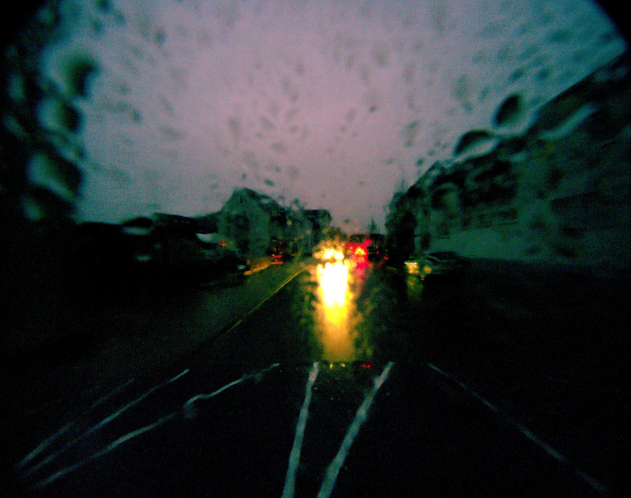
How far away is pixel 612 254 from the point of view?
24.1 feet

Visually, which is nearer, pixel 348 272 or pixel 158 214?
pixel 348 272

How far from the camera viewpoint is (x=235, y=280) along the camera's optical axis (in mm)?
11443

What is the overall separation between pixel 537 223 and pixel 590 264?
2669mm

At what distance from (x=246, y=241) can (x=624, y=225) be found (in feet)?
130

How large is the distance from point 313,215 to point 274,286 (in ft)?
170

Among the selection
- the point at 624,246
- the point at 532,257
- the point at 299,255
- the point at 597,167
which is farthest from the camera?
the point at 299,255

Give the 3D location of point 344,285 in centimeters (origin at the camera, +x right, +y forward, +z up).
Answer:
(129, 1020, -154)

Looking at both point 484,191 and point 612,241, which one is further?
point 484,191

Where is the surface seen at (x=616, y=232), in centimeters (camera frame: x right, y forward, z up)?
(976, 721, 62)

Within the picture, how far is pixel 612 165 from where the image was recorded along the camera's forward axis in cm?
730

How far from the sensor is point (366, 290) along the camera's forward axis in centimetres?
873

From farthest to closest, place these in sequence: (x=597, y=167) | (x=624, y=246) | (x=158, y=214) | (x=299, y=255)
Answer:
1. (x=158, y=214)
2. (x=299, y=255)
3. (x=597, y=167)
4. (x=624, y=246)

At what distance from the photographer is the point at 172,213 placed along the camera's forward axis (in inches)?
2901

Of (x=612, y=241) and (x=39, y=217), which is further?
(x=612, y=241)

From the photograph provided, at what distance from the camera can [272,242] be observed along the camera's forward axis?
3859 cm

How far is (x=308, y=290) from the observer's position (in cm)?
914

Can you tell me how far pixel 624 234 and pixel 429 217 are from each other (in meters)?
14.7

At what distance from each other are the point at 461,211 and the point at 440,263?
8.13 metres

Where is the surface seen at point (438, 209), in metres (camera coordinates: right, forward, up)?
(10.49, 19.14, 3.58)

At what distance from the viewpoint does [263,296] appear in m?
8.03

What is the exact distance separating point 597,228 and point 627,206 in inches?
40.3

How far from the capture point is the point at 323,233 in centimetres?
5921
